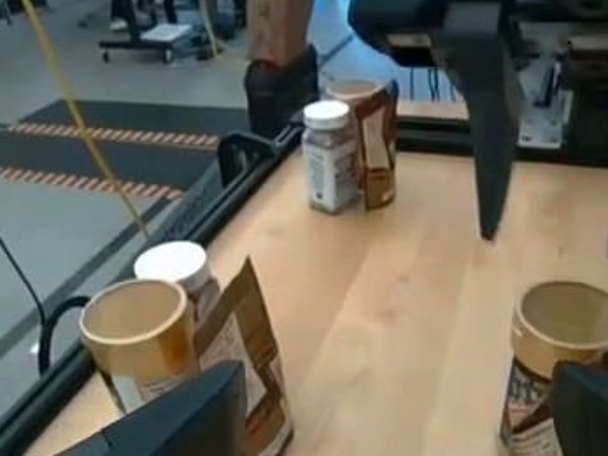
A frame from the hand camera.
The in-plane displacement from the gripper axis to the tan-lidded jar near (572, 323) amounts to 10 cm right and 6 cm down.
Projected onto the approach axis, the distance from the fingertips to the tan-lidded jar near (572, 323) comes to 17 cm.
